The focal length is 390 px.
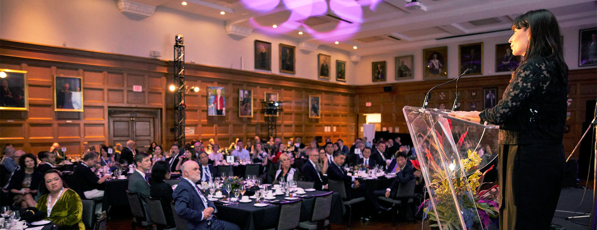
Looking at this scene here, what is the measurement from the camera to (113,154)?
10688mm

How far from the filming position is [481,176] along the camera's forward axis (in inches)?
87.3

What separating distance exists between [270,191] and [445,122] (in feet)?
12.9

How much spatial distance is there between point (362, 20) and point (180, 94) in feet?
22.7

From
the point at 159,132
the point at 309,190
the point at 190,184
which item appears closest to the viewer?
the point at 190,184

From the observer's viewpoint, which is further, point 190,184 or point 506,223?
point 190,184

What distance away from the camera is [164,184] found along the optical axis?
5.12 meters

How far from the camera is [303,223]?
17.4 feet

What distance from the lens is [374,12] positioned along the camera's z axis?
1335cm

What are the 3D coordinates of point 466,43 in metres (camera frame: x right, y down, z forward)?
(7.26, -3.09, 16.97)

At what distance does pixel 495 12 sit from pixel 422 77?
20.5 feet

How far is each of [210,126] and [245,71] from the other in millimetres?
2527

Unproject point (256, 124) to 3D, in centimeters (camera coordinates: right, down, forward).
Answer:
(-165, 37, 1553)

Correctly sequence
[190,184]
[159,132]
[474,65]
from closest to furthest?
[190,184] → [159,132] → [474,65]

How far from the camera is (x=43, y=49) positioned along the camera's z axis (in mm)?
10094

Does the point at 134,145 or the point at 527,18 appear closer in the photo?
the point at 527,18

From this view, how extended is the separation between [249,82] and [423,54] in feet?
27.6

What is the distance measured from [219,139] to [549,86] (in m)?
13.2

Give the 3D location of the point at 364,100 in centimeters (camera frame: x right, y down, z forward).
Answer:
(339, -76, 2027)

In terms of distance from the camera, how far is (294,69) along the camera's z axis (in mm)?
16953

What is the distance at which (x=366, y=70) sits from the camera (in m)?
20.2

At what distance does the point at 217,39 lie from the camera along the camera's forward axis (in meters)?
14.1

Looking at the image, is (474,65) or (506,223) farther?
(474,65)
